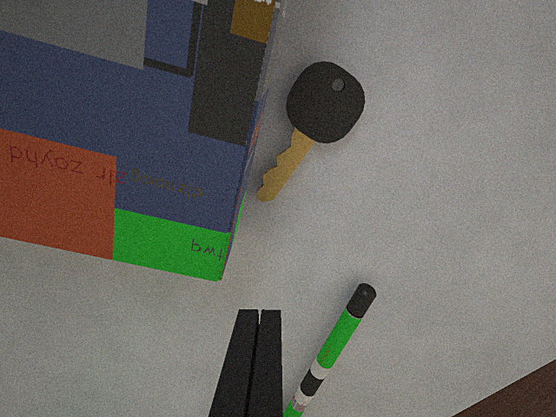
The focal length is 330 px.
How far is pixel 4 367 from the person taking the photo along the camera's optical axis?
172 millimetres

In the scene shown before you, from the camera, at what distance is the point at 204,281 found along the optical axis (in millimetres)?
143

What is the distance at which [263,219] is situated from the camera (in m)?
0.13

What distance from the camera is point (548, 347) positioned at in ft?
0.50

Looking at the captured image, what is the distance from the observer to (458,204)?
0.398ft

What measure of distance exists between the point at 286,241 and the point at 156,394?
0.12 metres

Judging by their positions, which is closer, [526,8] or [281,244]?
[526,8]

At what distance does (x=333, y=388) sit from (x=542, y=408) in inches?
4.59

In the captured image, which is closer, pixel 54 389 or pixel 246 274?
pixel 246 274

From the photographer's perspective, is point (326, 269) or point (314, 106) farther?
point (326, 269)

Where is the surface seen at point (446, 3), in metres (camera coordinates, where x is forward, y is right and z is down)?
(0.094, 0.049, -0.060)

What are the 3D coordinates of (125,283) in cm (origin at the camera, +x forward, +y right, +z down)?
(14.5, -6.4, 3.2)

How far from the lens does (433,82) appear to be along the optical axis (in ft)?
0.34

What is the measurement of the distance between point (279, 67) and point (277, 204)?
0.05 meters

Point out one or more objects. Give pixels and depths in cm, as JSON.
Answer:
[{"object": "pen", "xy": [332, 348], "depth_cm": 14.6}, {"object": "key", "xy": [314, 118], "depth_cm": 10.7}]

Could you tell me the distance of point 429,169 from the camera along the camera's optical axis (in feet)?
0.38

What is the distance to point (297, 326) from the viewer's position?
0.15 meters

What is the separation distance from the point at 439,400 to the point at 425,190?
12.4cm
